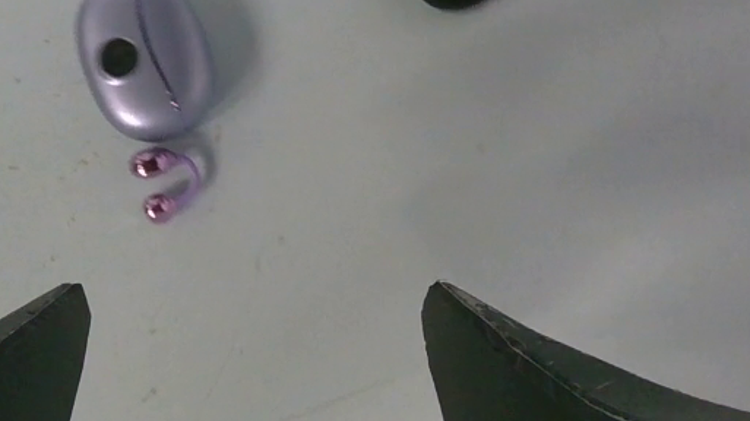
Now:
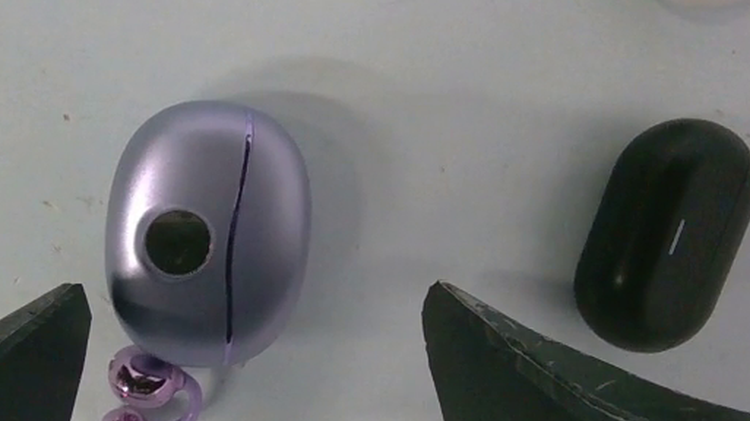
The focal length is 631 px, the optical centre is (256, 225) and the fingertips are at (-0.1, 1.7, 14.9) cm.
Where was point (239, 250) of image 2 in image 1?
[157, 48]
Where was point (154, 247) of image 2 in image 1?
[108, 65]
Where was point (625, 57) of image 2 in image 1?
out of view
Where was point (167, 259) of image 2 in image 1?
[118, 68]
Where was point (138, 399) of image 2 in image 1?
[153, 178]
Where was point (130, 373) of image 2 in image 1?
[140, 162]
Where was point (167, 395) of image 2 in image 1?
[168, 170]
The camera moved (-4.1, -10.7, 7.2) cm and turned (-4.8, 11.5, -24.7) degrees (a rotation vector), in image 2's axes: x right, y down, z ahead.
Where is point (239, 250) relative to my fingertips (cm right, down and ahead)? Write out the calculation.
Match in image 1: (157, 48)
Lens distortion: small
Without the rotation = (157, 48) rotated by (4.8, -11.5, 24.7) degrees = (123, -73)
Disparity in y = -73 - 250 = -323 px
Pixels from centre = -73 - 225 = -298 px
Depth = (focal length * move down - pixels from centre * move ahead) / disparity = (631 * (-10.7) - (-298) * 7.2) / (-323) = (-6751.7 - (-2145.6)) / (-323) = -4606.1 / (-323) = 14.3 cm
Right of the camera = (x - centre x) * depth / focal length = (239 - 256) * 14.3 / 631 = -0.4 cm
Down from the camera = (y - centre y) * depth / focal length = (250 - 225) * 14.3 / 631 = 0.6 cm
Offset = (right, down, depth) - fingertips = (-0.4, 0.6, 14.3) - (-0.1, 1.7, 14.9) = (-0.3, -1.1, -0.6) cm
Between the fingers? maybe
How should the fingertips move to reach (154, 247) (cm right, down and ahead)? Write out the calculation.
Match in image 1: (108, 65)
Lens distortion: small
Without the rotation = (108, 65) rotated by (4.8, -11.5, 24.7) degrees = (66, -83)
Disparity in y = -83 - 247 = -330 px
Pixels from centre = -83 - 225 = -308 px
Depth = (focal length * move down - pixels from centre * move ahead) / disparity = (631 * (-10.7) - (-308) * 7.2) / (-330) = (-6751.7 - (-2217.6)) / (-330) = -4534.1 / (-330) = 13.7 cm
Right of the camera = (x - centre x) * depth / focal length = (154 - 256) * 13.7 / 631 = -2.2 cm
Down from the camera = (y - centre y) * depth / focal length = (247 - 225) * 13.7 / 631 = 0.5 cm
Offset = (right, down, depth) - fingertips = (-2.2, 0.5, 13.7) - (-0.1, 1.7, 14.9) = (-2.1, -1.2, -1.2) cm
Between the fingers? maybe
